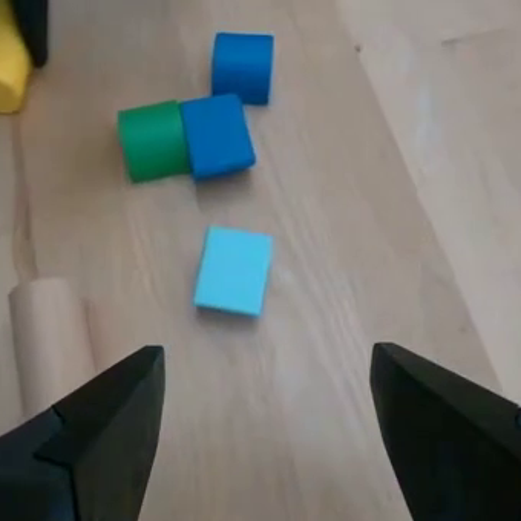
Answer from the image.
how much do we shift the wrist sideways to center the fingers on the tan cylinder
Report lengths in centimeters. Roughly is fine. 8 cm to the left
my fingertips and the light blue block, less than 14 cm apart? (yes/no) yes
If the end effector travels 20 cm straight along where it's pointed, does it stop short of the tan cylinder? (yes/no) no
